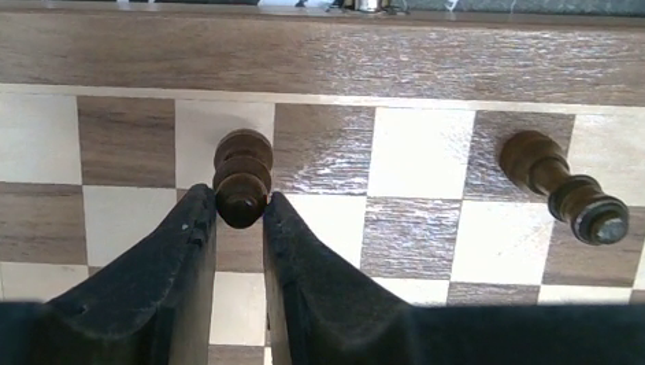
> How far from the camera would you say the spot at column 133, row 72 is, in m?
0.172 meters
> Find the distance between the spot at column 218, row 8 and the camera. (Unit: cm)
18.0 centimeters
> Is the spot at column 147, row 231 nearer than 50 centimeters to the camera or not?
Yep
